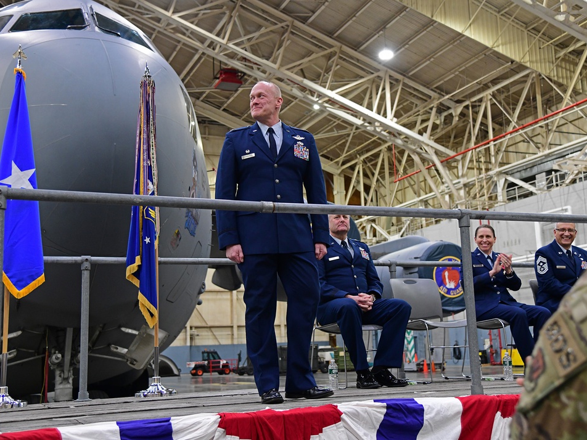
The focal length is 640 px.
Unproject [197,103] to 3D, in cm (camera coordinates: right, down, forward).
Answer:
(-363, -442, 2416)

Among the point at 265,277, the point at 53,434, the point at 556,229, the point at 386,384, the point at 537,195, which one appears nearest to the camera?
the point at 53,434

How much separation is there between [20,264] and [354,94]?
1676 centimetres

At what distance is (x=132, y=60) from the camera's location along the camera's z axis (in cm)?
509

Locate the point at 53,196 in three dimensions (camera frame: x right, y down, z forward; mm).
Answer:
(-937, -90, 2489)

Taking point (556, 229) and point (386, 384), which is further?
point (556, 229)

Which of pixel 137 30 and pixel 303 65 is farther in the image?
pixel 303 65

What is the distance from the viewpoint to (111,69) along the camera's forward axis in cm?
482

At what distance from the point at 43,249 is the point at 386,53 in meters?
15.2

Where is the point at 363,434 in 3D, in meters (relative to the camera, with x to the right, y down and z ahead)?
(0.28, 0.87, 2.59)

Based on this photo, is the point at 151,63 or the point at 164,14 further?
the point at 164,14

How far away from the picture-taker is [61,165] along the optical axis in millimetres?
4331

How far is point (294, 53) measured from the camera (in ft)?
65.7

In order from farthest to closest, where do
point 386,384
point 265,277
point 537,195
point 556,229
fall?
1. point 537,195
2. point 556,229
3. point 386,384
4. point 265,277

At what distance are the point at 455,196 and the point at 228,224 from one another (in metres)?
17.2

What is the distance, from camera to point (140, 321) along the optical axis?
194 inches

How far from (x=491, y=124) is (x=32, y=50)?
659 inches

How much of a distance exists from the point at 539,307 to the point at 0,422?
4.01m

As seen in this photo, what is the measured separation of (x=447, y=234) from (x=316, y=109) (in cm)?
581

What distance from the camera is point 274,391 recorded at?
3.14 m

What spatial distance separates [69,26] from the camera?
5.30 metres

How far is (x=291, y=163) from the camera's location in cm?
357

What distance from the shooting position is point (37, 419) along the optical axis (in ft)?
8.94
